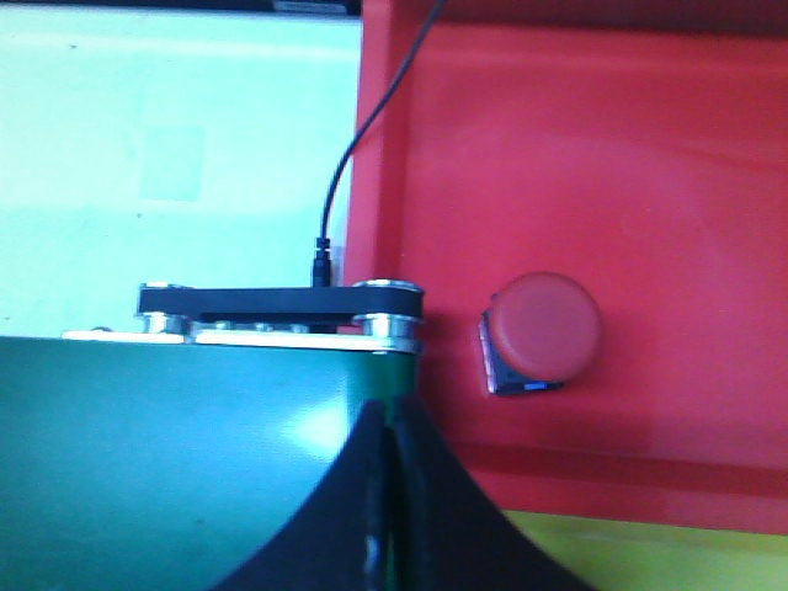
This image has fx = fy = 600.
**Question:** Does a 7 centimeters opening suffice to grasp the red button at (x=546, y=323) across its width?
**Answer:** yes

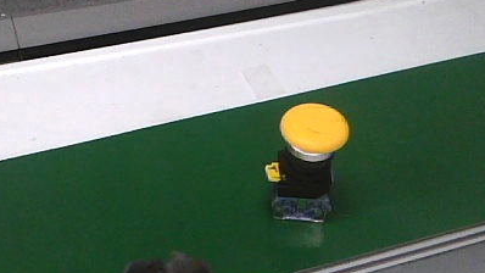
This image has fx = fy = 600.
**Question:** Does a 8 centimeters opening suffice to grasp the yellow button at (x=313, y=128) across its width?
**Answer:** yes

